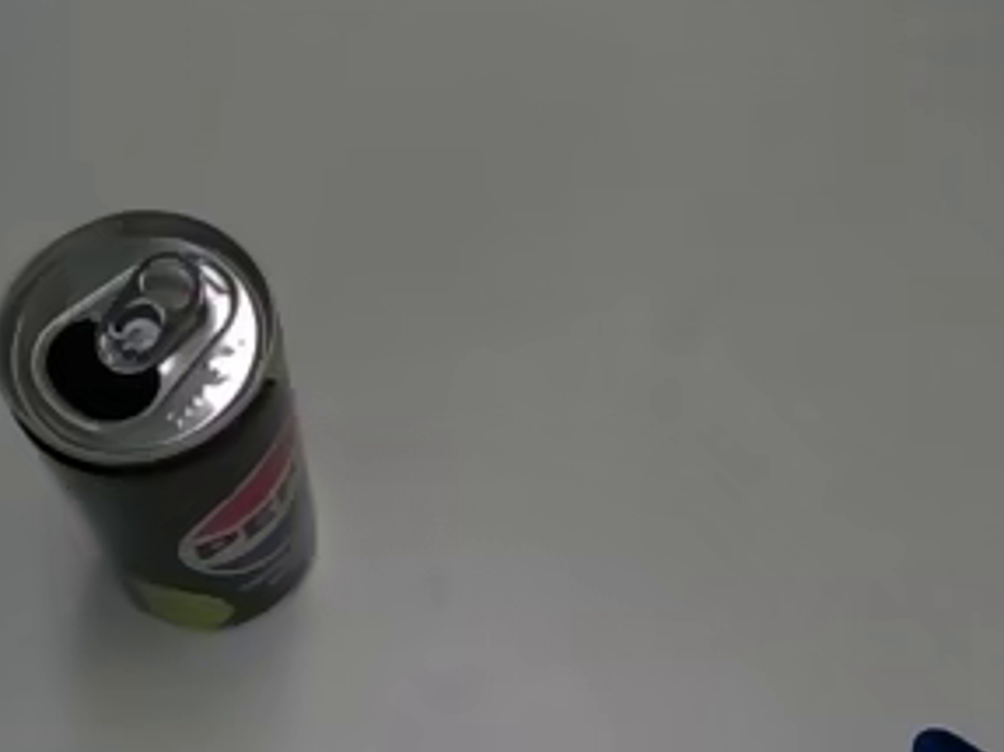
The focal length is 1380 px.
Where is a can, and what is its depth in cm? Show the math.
Pixel: (166, 424)
Opposite edges: (64, 475), (286, 363)
Span in pixels = sqrt((286 - 64)^2 + (475 - 363)^2) = 249 px
Physical span: about 4.4 cm
Depth = focal length * physical span / span in pixels = 1380 * 4.4 / 249 = 24.4 cm
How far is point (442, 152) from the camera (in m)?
0.388
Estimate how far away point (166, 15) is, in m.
0.409
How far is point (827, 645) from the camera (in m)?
0.322
